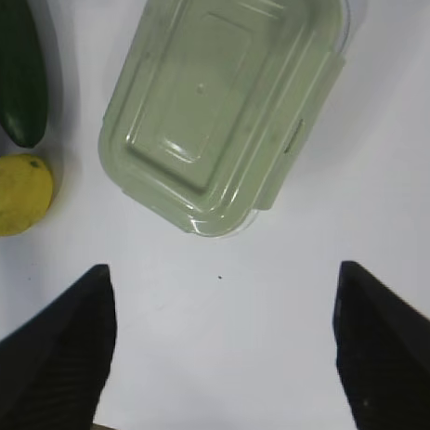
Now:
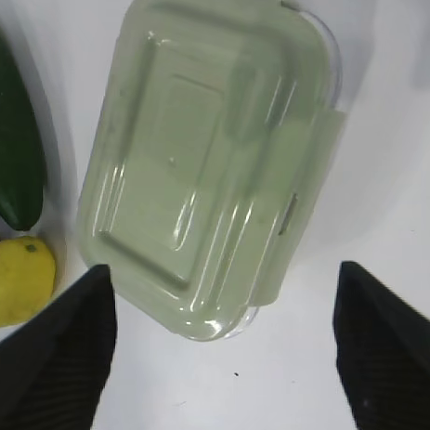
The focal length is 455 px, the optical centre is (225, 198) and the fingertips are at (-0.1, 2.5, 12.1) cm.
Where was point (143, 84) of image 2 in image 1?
[180, 17]
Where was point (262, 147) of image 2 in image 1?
[281, 80]
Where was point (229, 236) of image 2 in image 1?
[246, 149]
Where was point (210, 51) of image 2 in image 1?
out of view
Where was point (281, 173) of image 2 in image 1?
[294, 101]
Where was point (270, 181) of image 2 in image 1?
[284, 107]
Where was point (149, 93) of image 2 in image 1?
[184, 26]
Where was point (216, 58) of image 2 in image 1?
[249, 1]
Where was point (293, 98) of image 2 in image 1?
[311, 43]
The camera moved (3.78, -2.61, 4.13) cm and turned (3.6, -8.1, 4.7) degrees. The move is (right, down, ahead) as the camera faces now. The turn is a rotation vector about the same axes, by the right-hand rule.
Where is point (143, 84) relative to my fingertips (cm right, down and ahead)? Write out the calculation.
Match in image 1: (180, 17)
Lens distortion: small
With the camera's turn undone = (180, 17) rotated by (-3.6, 8.1, -4.7) degrees = (232, 52)
Disparity in x = 232 − 143 = 89 px
Pixels from centre = 232 − 225 = 7 px
Depth = (focal length × move right − pixels from centre × move ahead) / disparity = (455 × 3.78 − 7 × 4.13) / 89 = (1719.9 − 28.91) / 89 = 1690.99 / 89 = 19.0 cm
Right of the camera = (x − centre x) × depth / focal length = (143 − 225) × 19.0 / 455 = -3.4 cm
Down from the camera = (y − centre y) × depth / focal length = (84 − 198) × 19.0 / 455 = -4.8 cm
From the fingertips = (right, down, depth) − fingertips = (-3.4, -4.8, 19.0) − (-0.1, 2.5, 12.1) = (-3.3, -7.3, 6.9) cm
Between the fingers? no
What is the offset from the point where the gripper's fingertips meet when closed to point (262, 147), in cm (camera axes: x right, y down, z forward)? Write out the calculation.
Match in image 1: (281, 80)
Lens distortion: small
With the camera's turn undone = (281, 80) rotated by (-3.6, 8.1, -4.7) degrees = (338, 101)
Disparity in x = 338 − 262 = 76 px
Pixels from centre = 338 − 225 = 113 px
Depth = (focal length × move right − pixels from centre × move ahead) / disparity = (455 × 3.78 − 113 × 4.13) / 76 = (1719.9 − 466.69) / 76 = 1253.21 / 76 = 16.5 cm
Right of the camera = (x − centre x) × depth / focal length = (262 − 225) × 16.5 / 455 = 1.3 cm
Down from the camera = (y − centre y) × depth / focal length = (147 − 198) × 16.5 / 455 = -1.8 cm
From the fingertips = (right, down, depth) − fingertips = (1.3, -1.8, 16.5) − (-0.1, 2.5, 12.1) = (1.4, -4.3, 4.4) cm
Between the fingers? no
